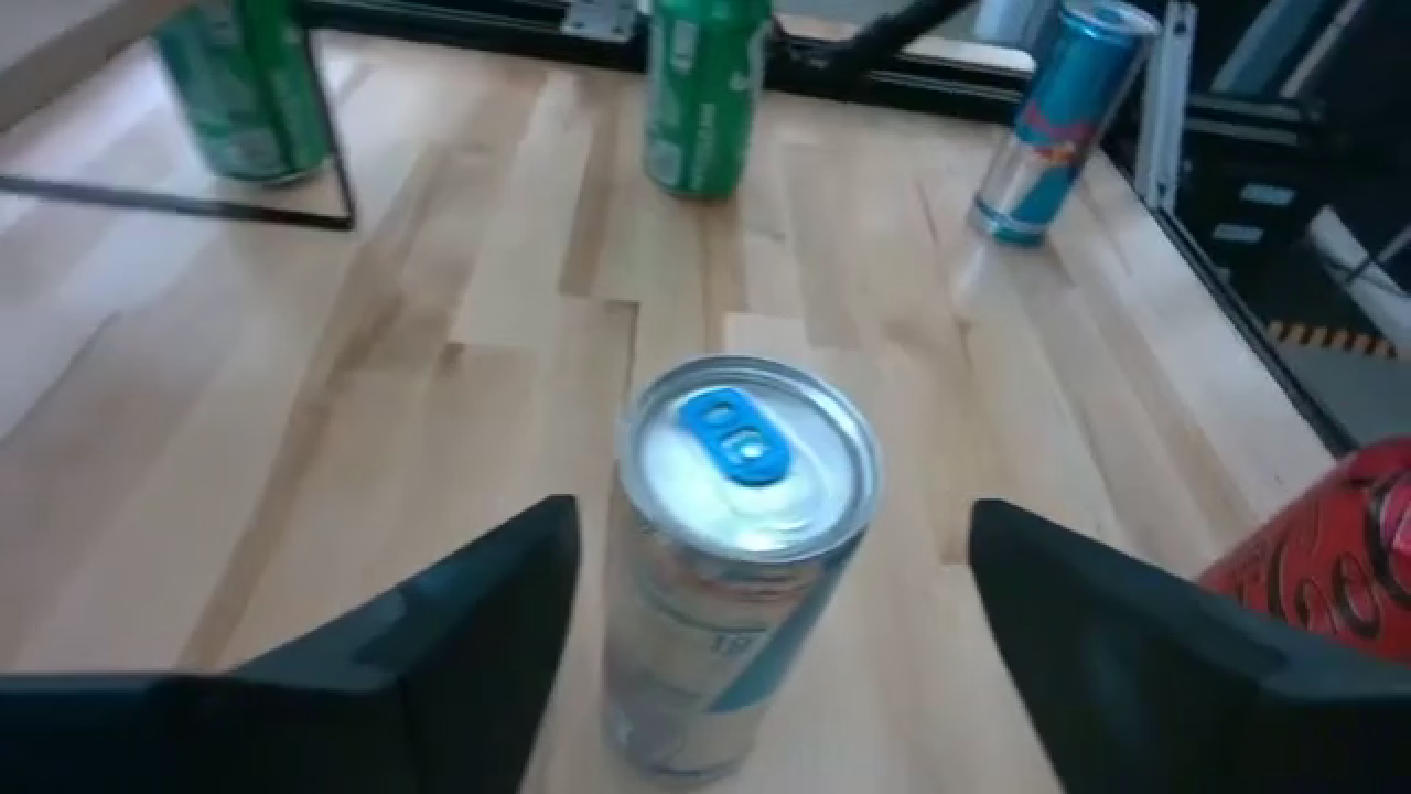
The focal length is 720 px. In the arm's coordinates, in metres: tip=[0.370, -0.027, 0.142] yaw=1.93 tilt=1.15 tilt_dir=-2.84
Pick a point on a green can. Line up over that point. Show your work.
Green can: at (232, 47)
Going straight down, the gripper lands at: (751, 602)
Gap right in the picture ≈ -0.233 m
Gap up in the picture ≈ 0.292 m
Picture right, in the arm's axes = (cos(yaw), sin(yaw)) = (cos(1.93), sin(1.93)) = (-0.352, 0.936)
Picture up, in the arm's axes = (-sin(yaw), cos(yaw)) = (-0.936, -0.352)
Move = gap right * picture right + gap up * picture up = -0.233 * (-0.352, 0.936) + 0.292 * (-0.936, -0.352) = (-0.191, -0.321) m
New position = tip + move = (0.370, -0.027) + (-0.191, -0.321) = (0.179, -0.348) m
Length of the move = sqrt((-0.191)^2 + (-0.321)^2) = 0.374 m
Lined up already (within 0.02 m)? 0.374 >= 0.02, so no
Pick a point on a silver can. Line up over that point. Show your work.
Silver can: at (746, 444)
Going straight down, the gripper lands at: (751, 602)
Gap right in the picture ≈ -0.002 m
Gap up in the picture ≈ 0.029 m
Picture right, in the arm's axes = (cos(yaw), sin(yaw)) = (cos(1.93), sin(1.93)) = (-0.352, 0.936)
Picture up, in the arm's axes = (-sin(yaw), cos(yaw)) = (-0.936, -0.352)
Move = gap right * picture right + gap up * picture up = -0.002 * (-0.352, 0.936) + 0.029 * (-0.936, -0.352) = (-0.026, -0.012) m
New position = tip + move = (0.370, -0.027) + (-0.026, -0.012) = (0.344, -0.039) m
Length of the move = sqrt((-0.026)^2 + (-0.012)^2) = 0.029 m
Lined up already (within 0.02 m)? 0.029 >= 0.02, so no
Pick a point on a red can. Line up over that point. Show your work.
Red can: at (1315, 572)
Going straight down, the gripper lands at: (751, 602)
Gap right in the picture ≈ 0.170 m
Gap up in the picture ≈ 0.045 m
Picture right, in the arm's axes = (cos(yaw), sin(yaw)) = (cos(1.93), sin(1.93)) = (-0.352, 0.936)
Picture up, in the arm's axes = (-sin(yaw), cos(yaw)) = (-0.936, -0.352)
Move = gap right * picture right + gap up * picture up = 0.170 * (-0.352, 0.936) + 0.045 * (-0.936, -0.352) = (-0.102, 0.143) m
New position = tip + move = (0.370, -0.027) + (-0.102, 0.143) = (0.268, 0.116) m
Length of the move = sqrt((-0.102)^2 + 0.143^2) = 0.176 m
Lined up already (within 0.02 m)? 0.176 >= 0.02, so no
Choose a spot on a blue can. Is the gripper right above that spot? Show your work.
Blue can: at (1105, 31)
Going straight down, the gripper lands at: (751, 602)
Gap right in the picture ≈ 0.198 m
Gap up in the picture ≈ 0.339 m
Picture right, in the arm's axes = (cos(yaw), sin(yaw)) = (cos(1.93), sin(1.93)) = (-0.352, 0.936)
Picture up, in the arm's axes = (-sin(yaw), cos(yaw)) = (-0.936, -0.352)
Move = gap right * picture right + gap up * picture up = 0.198 * (-0.352, 0.936) + 0.339 * (-0.936, -0.352) = (-0.387, 0.066) m
New position = tip + move = (0.370, -0.027) + (-0.387, 0.066) = (-0.017, 0.039) m
Length of the move = sqrt((-0.387)^2 + 0.066^2) = 0.393 m
Lined up (within 0.02 m)? 0.393 >= 0.02, so no
